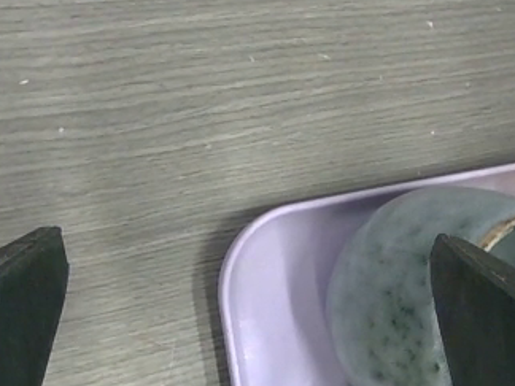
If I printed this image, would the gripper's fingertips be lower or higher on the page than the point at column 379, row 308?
Higher

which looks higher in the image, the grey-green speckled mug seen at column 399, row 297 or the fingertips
The fingertips

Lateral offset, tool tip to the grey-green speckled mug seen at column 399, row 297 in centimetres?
Right 4.9 centimetres

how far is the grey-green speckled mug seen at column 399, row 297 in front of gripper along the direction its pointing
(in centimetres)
1.6 centimetres

